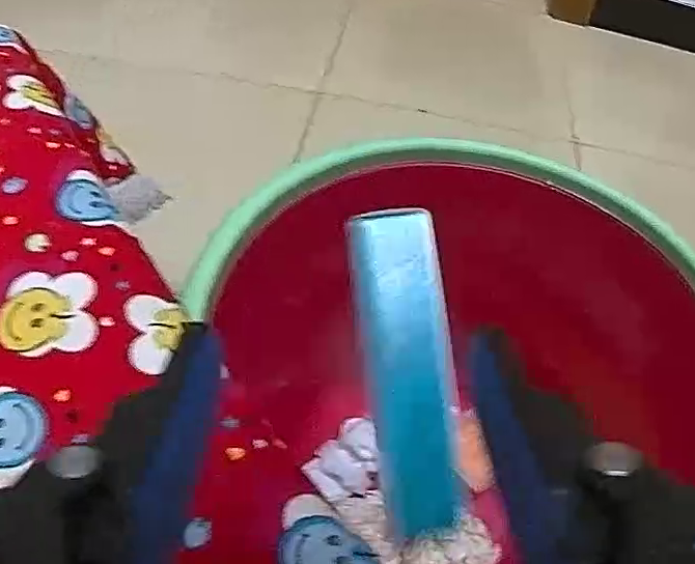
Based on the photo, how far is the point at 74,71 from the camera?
3.785ft

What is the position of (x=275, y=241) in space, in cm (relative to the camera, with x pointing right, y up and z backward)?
(-3.3, 1.8, -28.7)

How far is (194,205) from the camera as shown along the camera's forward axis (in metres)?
0.98

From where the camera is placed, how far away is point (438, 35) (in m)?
1.32

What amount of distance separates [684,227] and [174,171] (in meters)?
0.89

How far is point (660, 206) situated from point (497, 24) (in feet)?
1.99

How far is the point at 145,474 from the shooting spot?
0.08 meters

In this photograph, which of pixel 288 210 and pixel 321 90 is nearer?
pixel 288 210

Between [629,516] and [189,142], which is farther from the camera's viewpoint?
[189,142]

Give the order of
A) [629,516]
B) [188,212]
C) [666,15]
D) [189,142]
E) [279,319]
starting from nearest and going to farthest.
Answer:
[629,516], [279,319], [188,212], [189,142], [666,15]

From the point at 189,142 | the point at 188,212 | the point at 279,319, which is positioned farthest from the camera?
the point at 189,142

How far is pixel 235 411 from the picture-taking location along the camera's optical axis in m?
0.19

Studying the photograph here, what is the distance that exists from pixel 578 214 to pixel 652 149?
0.99 m

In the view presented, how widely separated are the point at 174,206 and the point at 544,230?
2.461ft

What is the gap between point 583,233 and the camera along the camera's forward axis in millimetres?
313

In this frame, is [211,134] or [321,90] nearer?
[211,134]

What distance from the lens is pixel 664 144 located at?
3.801ft

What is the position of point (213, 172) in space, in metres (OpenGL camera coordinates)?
(-0.221, 0.176, -1.020)

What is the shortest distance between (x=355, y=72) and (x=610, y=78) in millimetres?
579

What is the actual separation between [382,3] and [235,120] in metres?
0.53

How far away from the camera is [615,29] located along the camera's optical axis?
140.2 centimetres

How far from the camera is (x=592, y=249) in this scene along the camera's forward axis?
313mm

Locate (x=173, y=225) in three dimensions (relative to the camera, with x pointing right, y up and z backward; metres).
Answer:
(-0.265, 0.082, -0.947)
